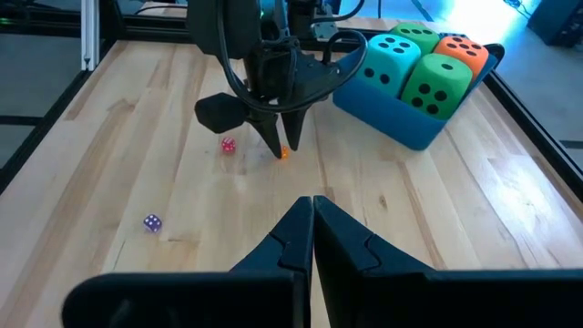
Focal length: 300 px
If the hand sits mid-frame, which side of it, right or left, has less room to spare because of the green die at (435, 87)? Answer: right
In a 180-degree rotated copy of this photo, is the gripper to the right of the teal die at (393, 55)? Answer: yes
